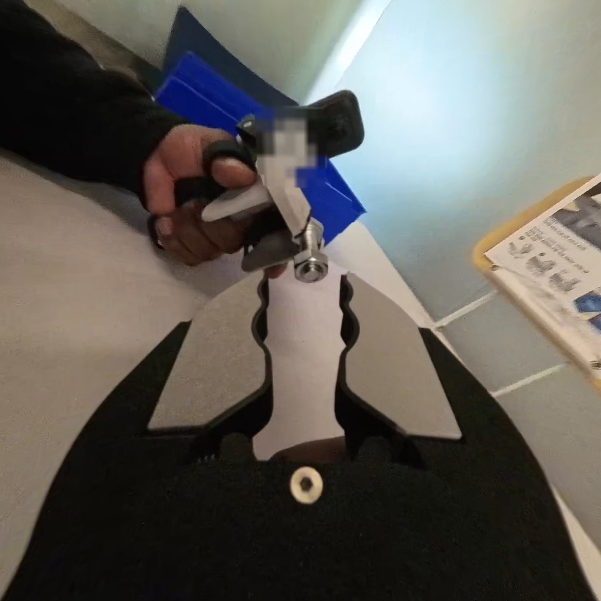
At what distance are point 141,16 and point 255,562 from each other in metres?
1.392

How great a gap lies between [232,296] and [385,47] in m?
1.261

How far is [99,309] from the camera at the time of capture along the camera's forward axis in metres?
0.174

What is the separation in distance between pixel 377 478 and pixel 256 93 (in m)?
1.252

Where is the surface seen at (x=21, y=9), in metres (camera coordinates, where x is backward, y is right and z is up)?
(-0.195, -0.201, 0.210)

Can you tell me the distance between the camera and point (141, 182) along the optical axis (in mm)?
224

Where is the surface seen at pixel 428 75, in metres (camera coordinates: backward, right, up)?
(-0.769, 0.371, 0.651)

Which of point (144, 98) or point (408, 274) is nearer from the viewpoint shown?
point (144, 98)

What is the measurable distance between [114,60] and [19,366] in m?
1.254

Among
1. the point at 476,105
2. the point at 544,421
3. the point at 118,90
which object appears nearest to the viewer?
the point at 118,90

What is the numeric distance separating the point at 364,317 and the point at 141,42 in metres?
1.350

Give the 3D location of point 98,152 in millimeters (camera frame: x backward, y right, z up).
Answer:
(-220, -162, 119)

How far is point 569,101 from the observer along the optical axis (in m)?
0.501

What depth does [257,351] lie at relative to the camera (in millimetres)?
81

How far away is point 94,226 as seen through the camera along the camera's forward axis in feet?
0.699

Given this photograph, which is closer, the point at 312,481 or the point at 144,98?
the point at 312,481

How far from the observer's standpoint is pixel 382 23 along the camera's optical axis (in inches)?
38.22

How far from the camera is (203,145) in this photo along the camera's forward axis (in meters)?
0.193

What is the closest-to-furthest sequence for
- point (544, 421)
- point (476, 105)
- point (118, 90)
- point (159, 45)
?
1. point (118, 90)
2. point (544, 421)
3. point (476, 105)
4. point (159, 45)

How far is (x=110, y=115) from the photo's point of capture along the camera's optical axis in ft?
0.700

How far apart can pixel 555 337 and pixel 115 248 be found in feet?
1.771

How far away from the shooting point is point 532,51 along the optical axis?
56.8 centimetres

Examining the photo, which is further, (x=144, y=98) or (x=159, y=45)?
(x=159, y=45)
